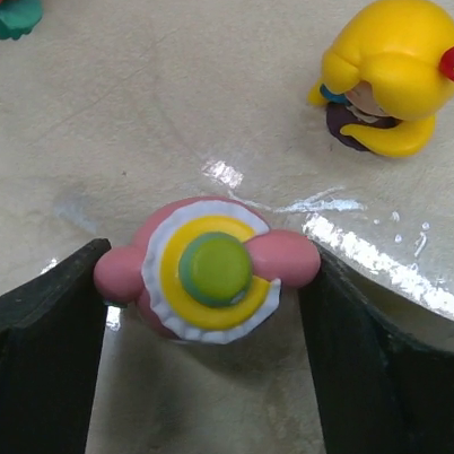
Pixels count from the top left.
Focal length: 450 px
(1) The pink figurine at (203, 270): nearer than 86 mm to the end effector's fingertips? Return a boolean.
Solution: true
